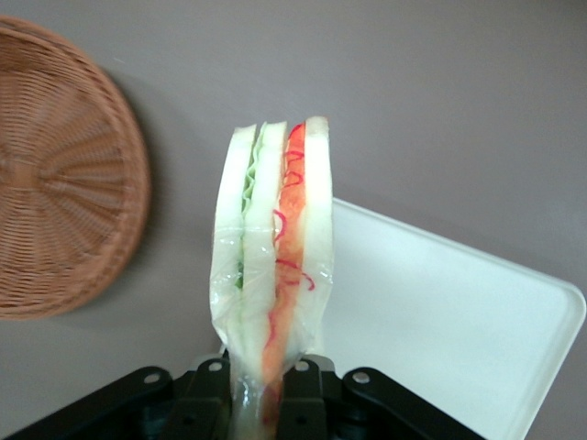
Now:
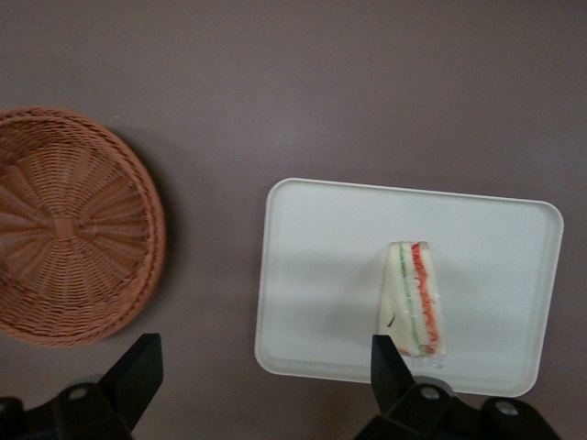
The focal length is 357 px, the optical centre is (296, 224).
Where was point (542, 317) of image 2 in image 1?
[532, 405]
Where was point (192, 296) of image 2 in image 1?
[158, 291]
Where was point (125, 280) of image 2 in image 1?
[84, 254]
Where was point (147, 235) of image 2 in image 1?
[122, 209]
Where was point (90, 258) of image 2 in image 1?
[47, 219]
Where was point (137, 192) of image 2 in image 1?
[121, 156]
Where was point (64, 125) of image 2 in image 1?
[51, 53]
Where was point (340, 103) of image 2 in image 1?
[385, 118]
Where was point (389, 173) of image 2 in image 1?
[416, 211]
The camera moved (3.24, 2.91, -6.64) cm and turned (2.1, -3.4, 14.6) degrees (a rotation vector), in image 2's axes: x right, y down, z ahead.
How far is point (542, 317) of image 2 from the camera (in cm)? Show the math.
Match in image 1: (532, 405)
Lens distortion: small
With the camera's turn undone = (532, 405) rotated by (-2.1, 3.4, -14.6) degrees = (611, 358)
Disparity in x = 611 - 542 = 69 px
Pixels from centre = 611 - 296 = 315 px
Depth = (focal length * move right - pixels from centre * move ahead) / disparity = (357 * 3.24 - 315 * (-6.64)) / 69 = (1156.68 - (-2091.6)) / 69 = 3248.28 / 69 = 47.1 cm
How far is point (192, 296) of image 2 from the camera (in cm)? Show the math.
Match in image 1: (158, 291)
Lens distortion: small
With the camera's turn undone = (158, 291) rotated by (-2.1, 3.4, -14.6) degrees = (203, 333)
Disparity in y = 333 - 296 = 37 px
Pixels from centre = 333 - 224 = 109 px
Depth = (focal length * move down - pixels from centre * move ahead) / disparity = (357 * 2.91 - 109 * (-6.64)) / 37 = (1038.87 - (-723.76)) / 37 = 1762.63 / 37 = 47.6 cm
